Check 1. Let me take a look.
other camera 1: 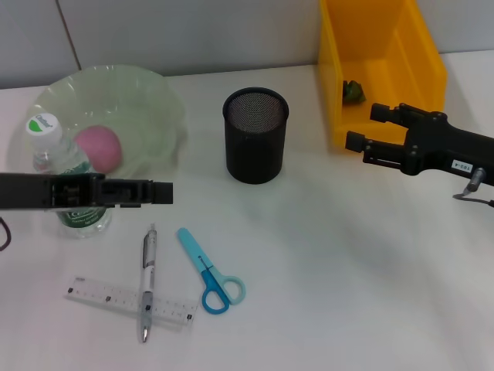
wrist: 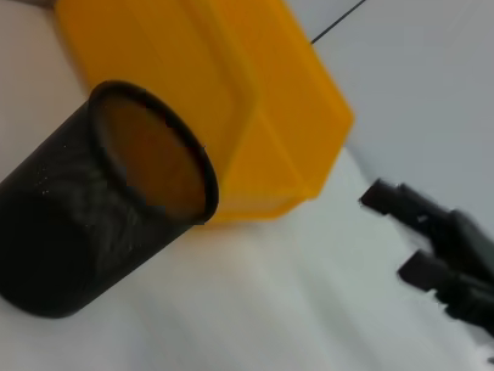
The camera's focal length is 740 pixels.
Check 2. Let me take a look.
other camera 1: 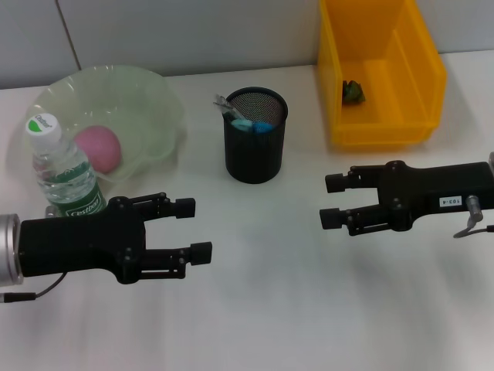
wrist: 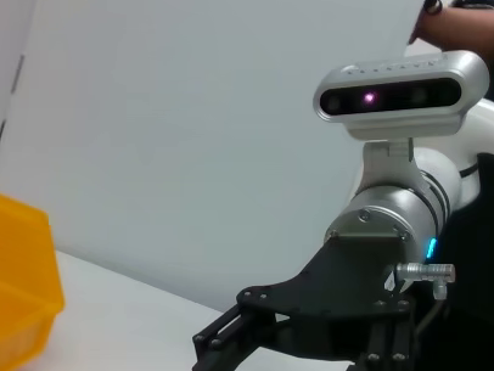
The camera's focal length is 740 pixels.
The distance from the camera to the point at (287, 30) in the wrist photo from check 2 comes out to 32 inches.
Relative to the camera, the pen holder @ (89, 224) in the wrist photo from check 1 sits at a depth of 14 inches.
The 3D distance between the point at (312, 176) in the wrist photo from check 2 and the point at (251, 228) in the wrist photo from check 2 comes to 4 inches.
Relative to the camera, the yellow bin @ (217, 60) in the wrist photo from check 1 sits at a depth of 19 inches.
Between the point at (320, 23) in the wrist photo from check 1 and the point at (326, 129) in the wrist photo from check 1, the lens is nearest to the point at (326, 129) in the wrist photo from check 1.
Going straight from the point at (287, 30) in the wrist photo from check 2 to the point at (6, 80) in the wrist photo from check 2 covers 12 inches.
